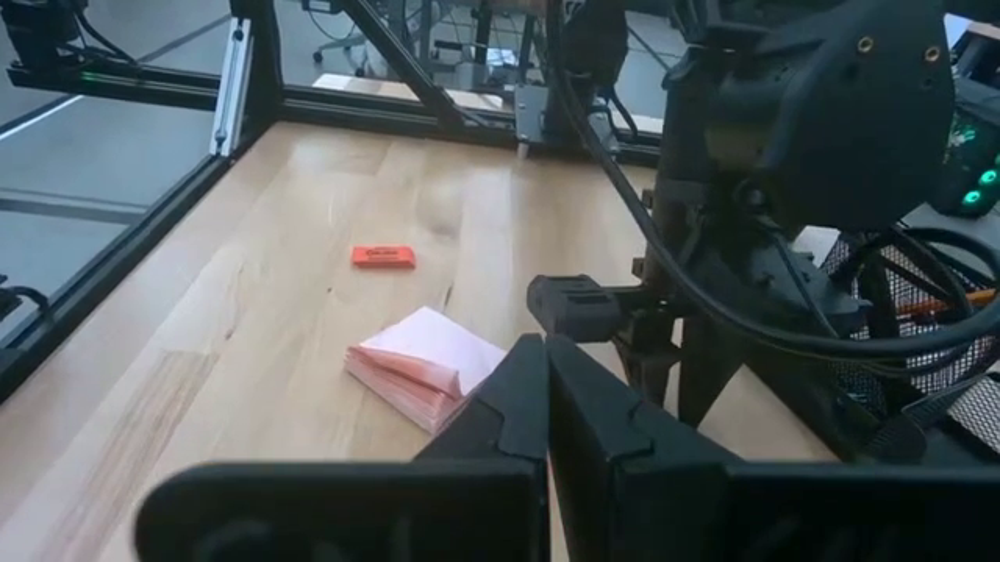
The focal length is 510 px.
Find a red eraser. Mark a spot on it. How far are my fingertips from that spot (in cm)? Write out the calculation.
Where the fingertips would meet: at (548, 364), depth ≈ 10.9 cm
Red eraser: at (369, 256), depth ≈ 40.5 cm
Ahead = object depth − fingertip depth = 40.5 − 10.9 = 29.6 cm
Right of the fingertips ≈ -11.4 cm
Down from the fingertips ≈ -3.5 cm
Distance = √(ahead² + right² + down²) = √(29.6² + (-11.4)² + (-3.5)²) = 31.9 cm
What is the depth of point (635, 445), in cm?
6.2
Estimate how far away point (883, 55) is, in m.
0.168
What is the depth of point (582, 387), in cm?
7.8
